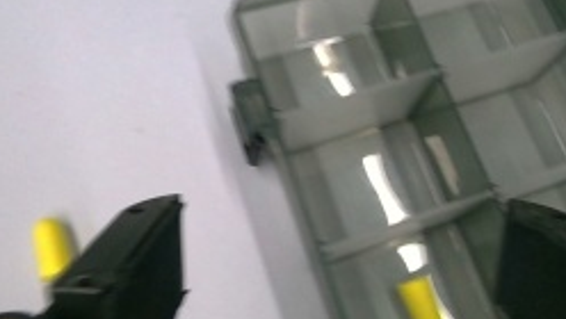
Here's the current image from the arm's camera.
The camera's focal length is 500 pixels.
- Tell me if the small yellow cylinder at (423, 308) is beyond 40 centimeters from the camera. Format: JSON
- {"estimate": false}
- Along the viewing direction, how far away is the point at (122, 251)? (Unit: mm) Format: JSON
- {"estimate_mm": 74}
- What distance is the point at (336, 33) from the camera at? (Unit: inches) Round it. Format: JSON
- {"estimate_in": 9}
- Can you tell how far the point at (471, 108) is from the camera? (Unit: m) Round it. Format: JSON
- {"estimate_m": 0.22}
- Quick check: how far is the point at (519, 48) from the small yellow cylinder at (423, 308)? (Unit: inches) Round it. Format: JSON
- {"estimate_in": 4}
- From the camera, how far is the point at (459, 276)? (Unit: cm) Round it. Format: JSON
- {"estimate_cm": 20}
